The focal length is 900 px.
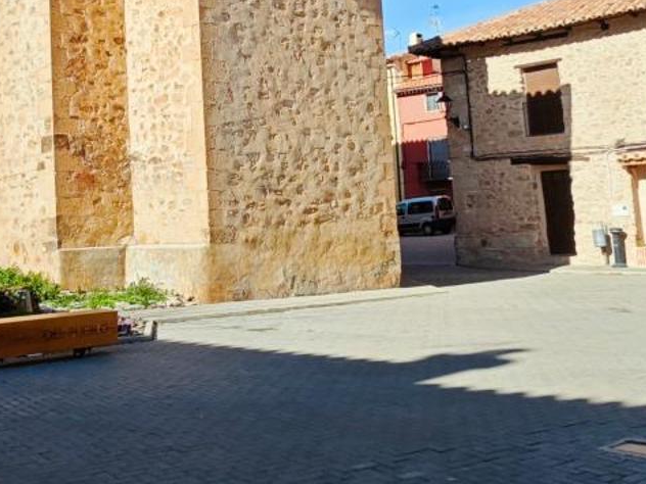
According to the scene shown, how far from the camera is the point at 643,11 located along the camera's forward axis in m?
19.2

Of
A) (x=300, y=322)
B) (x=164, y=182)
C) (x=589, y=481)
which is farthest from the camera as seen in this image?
(x=164, y=182)

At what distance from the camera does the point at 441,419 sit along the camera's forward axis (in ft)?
18.5

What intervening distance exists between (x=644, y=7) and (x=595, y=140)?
296 cm

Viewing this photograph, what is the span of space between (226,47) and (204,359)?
587cm

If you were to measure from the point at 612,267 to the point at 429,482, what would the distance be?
16249mm

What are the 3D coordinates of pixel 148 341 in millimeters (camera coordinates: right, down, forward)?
(-1776, 971, 9085)

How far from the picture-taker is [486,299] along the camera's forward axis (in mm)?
13345

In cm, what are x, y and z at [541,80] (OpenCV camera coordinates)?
(481, -375, 2101)

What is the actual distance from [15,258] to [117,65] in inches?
126

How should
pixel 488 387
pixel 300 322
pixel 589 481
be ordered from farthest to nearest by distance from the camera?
pixel 300 322
pixel 488 387
pixel 589 481

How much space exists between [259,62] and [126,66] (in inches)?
80.8

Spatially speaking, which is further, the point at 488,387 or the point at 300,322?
the point at 300,322

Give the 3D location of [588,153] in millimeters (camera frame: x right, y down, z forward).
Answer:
(5548, -2005, 20331)

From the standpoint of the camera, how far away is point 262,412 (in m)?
5.82

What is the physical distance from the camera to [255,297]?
495 inches

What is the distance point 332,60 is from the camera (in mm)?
13937

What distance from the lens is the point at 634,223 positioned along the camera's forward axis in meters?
19.9

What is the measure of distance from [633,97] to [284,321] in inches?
474

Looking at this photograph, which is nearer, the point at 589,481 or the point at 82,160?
the point at 589,481

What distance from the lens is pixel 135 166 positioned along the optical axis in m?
13.0

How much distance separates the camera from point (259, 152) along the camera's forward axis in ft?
41.7

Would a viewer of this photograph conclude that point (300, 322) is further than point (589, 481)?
Yes
